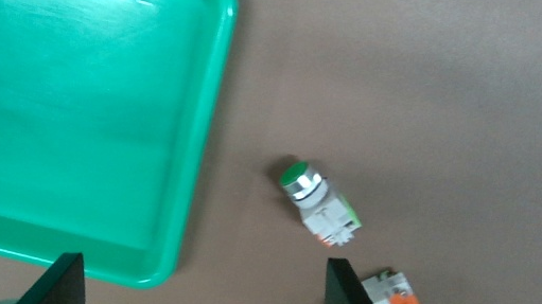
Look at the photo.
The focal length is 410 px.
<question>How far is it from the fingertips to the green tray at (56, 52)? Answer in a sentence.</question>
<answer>The separation between the fingertips and the green tray measures 20.9 cm.</answer>
